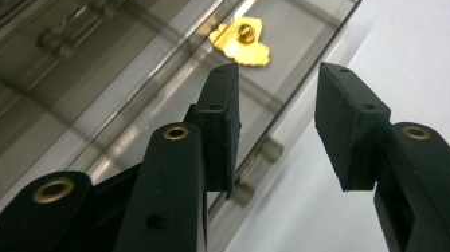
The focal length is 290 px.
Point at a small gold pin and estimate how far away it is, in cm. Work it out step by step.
Position in the image: (233, 38)
Endpoints: (211, 41), (258, 41)
Apparent size = 258 - 211 = 47 px
Physical size ≈ 3.0 cm
Depth = focal length × physical size / apparent size = 290 × 3.0 / 47 = 18.5 cm
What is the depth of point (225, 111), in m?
0.077
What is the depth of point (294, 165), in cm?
15.9
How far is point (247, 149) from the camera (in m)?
0.161
